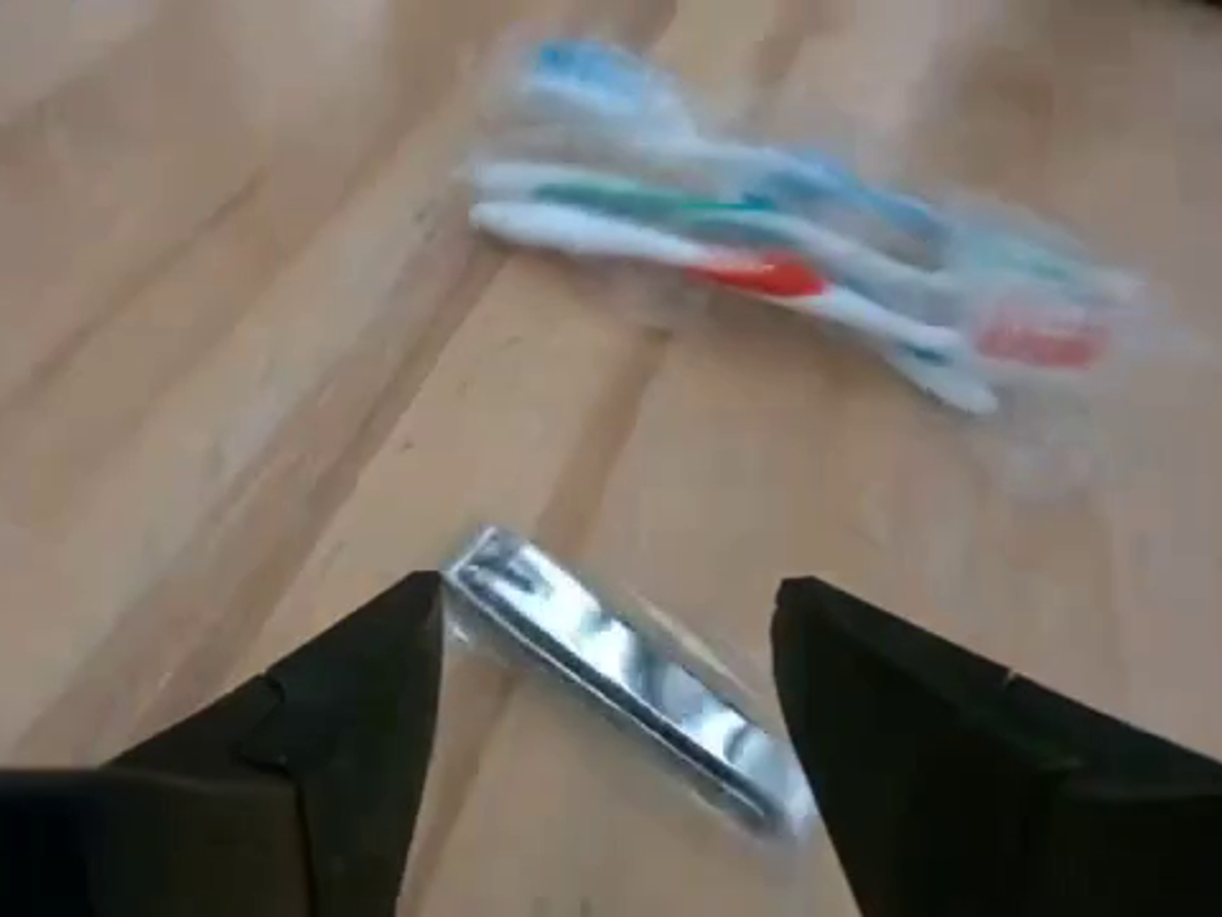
grip width for the silver nail clipper: 1.5 centimetres
longest side of the silver nail clipper: 7.5 centimetres
camera-to-silver nail clipper distance: 14.9 centimetres
